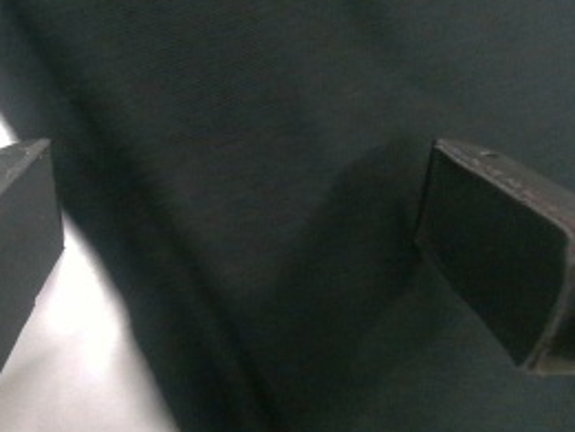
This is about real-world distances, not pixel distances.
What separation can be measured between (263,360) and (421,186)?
0.050m

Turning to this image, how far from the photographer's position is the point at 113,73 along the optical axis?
90 mm

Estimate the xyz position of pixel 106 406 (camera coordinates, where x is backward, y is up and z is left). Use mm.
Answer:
(-92, -38, 36)

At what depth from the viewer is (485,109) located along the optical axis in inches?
4.37

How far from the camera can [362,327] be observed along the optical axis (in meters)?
0.104

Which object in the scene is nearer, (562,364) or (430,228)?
(562,364)

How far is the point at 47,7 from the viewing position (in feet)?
0.285

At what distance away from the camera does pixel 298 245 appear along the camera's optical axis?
0.329ft

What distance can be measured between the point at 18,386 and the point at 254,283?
5.0 centimetres

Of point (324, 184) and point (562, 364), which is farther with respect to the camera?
point (324, 184)

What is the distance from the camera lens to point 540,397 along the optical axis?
0.384ft

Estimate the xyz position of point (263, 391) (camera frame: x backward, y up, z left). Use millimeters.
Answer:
(-98, -35, 5)

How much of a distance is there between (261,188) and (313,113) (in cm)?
1.9

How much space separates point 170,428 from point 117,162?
0.055m

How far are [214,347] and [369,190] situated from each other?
0.045 metres

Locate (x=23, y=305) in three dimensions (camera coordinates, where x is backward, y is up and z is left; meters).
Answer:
(-0.074, -0.015, 0.044)

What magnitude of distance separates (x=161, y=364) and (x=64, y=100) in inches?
2.26

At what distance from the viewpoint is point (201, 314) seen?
94 millimetres

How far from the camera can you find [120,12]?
0.091 meters

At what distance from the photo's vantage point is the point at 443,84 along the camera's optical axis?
0.108 m
